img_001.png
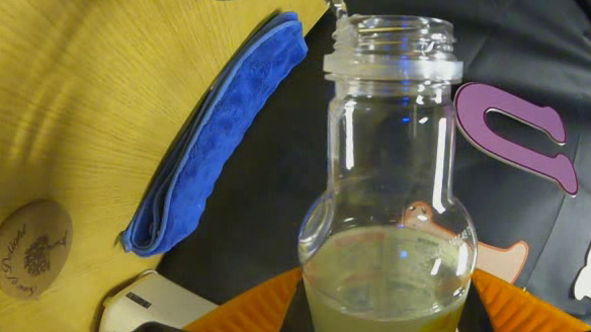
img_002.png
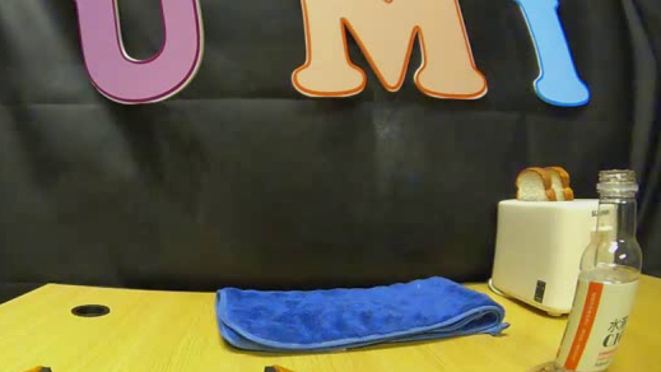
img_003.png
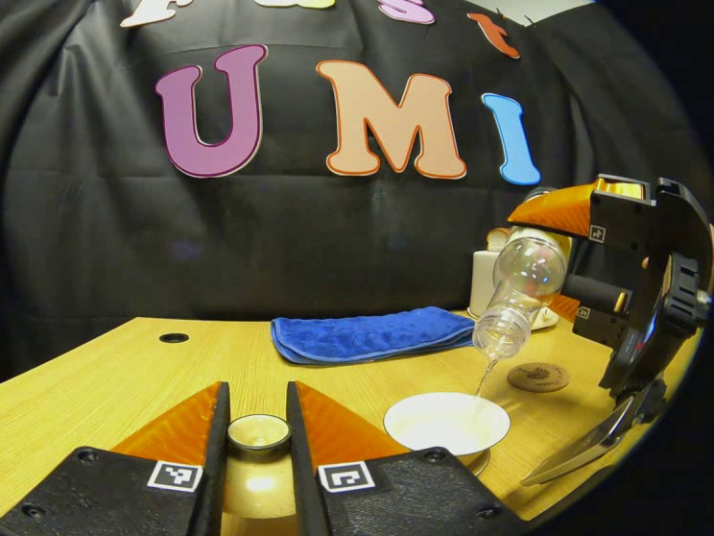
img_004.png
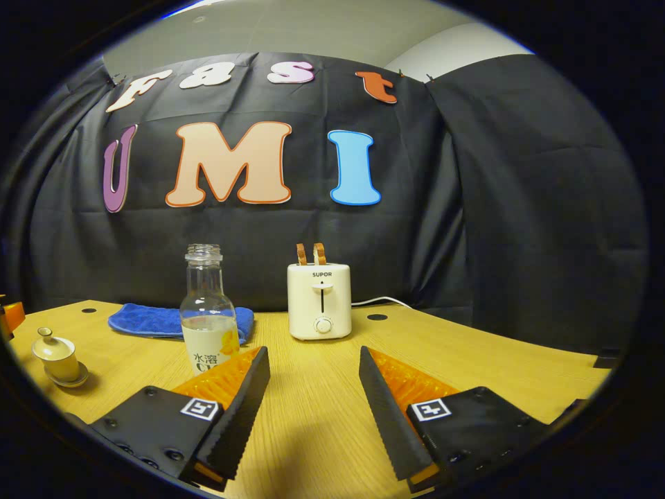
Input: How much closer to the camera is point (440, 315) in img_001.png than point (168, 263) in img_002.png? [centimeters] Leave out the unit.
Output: 51.7
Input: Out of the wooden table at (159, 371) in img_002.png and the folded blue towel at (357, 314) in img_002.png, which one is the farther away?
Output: folded blue towel
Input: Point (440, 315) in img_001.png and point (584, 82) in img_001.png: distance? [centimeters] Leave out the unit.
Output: 80.6
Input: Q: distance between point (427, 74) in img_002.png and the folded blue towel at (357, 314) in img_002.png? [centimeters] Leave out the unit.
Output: 43.4
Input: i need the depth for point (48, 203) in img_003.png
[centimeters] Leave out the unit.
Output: 38.6
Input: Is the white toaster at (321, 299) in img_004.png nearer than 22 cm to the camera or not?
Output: No
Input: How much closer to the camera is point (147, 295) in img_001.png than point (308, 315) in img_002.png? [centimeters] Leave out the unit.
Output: 13.6
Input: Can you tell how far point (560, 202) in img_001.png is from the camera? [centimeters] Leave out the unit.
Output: 52.9
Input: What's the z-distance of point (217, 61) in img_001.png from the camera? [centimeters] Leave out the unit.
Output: 30.6
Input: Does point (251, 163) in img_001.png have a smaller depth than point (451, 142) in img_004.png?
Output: Yes
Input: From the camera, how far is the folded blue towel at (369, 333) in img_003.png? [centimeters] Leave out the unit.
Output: 48.8
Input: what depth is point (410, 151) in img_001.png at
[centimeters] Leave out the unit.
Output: 8.6
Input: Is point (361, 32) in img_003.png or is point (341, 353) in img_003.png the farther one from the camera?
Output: point (361, 32) in img_003.png
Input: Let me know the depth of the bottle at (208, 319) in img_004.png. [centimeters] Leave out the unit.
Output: 16.0
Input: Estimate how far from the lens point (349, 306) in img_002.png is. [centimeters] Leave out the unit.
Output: 50.6
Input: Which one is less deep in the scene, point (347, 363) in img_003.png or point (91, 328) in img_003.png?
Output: point (347, 363) in img_003.png
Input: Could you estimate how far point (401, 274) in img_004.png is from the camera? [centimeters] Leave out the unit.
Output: 64.2
